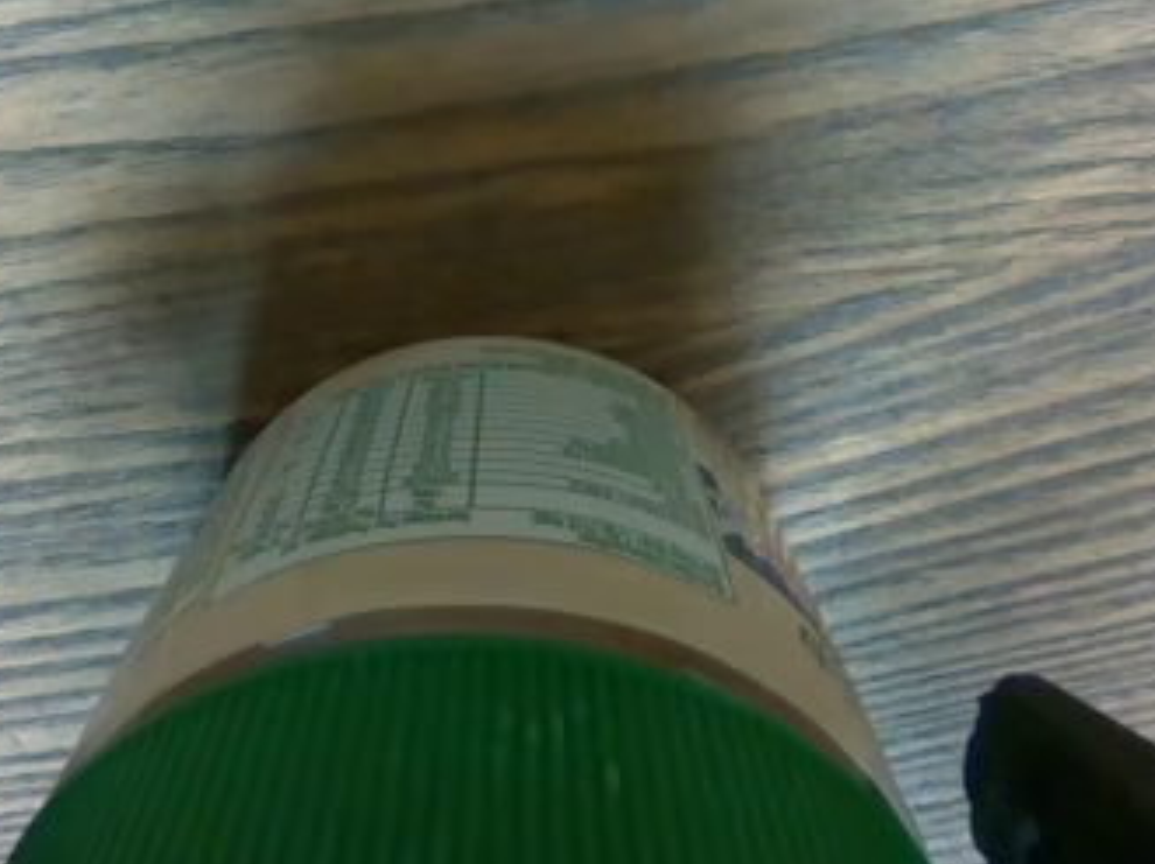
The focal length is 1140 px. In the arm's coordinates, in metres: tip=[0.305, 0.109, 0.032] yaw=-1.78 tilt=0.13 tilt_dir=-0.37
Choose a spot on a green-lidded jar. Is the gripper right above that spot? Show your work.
Green-lidded jar: at (481, 547)
Spot straight below the gripper: (490, 509)
Error right in the image ≈ -0.002 m
Error up in the image ≈ 0.022 m (measured in the arm's xy plane; from this camera angle, the point appears below the landing spot)
Image right, in the arm's axes = (cos(yaw), sin(yaw)) = (cos(-1.78), sin(-1.78)) = (-0.208, -0.978)
Image up, in the arm's axes = (-sin(yaw), cos(yaw)) = (0.978, -0.208)
Move = error right · image right + error up · image up = -0.002 · (-0.208, -0.978) + 0.022 · (0.978, -0.208) = (0.022, -0.003) m
New position = tip + move = (0.305, 0.109) + (0.022, -0.003) = (0.327, 0.106) m
Length of the move = √(0.022² + (-0.003)²) = 0.022 m
Lined up (within 0.02 m)? 0.022 ≥ 0.02, so no
